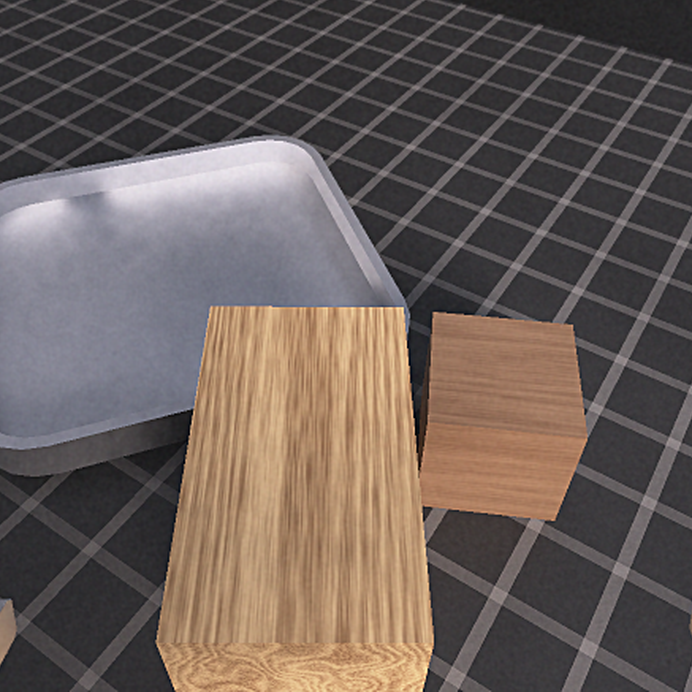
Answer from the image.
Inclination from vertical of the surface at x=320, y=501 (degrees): 90
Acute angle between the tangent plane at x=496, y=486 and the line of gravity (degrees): 0
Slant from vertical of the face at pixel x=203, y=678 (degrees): 0
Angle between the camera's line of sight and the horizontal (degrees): 48
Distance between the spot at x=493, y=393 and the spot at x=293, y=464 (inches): 3
